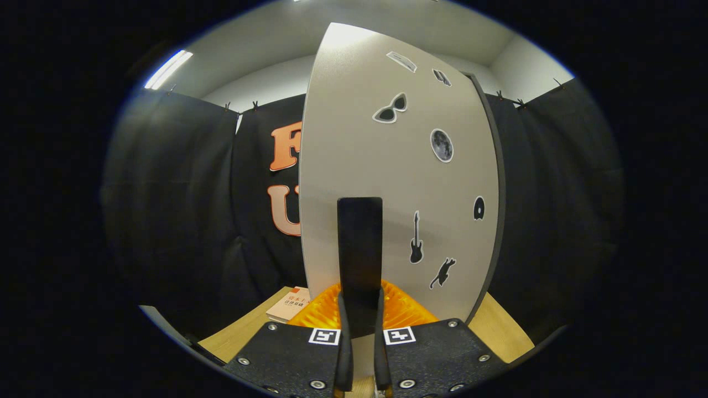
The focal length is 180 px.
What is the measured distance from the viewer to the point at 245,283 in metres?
0.80

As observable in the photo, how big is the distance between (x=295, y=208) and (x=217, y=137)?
72.0 cm

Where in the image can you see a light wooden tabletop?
(500, 326)

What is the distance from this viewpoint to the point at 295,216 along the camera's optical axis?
81.0 cm

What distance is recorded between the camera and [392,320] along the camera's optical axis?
0.08 metres

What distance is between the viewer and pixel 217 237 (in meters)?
0.73

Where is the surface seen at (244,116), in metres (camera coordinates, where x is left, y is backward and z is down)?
(0.770, -0.884, -0.684)

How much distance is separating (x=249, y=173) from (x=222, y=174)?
7.08 inches

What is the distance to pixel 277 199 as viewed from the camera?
826mm

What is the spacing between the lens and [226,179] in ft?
2.71

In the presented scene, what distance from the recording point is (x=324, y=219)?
5.25 inches

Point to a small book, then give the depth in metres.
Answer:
(289, 305), 0.524 metres

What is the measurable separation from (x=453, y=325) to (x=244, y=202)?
104.1 cm

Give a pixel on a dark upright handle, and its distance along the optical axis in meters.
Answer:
[359, 237], 0.126 meters

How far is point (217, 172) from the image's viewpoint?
76.9 centimetres

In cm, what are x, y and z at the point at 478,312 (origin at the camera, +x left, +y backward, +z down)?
(-48.4, -48.8, 49.4)

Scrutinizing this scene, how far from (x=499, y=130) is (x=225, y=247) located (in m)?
1.68

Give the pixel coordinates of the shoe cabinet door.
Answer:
(387, 166)
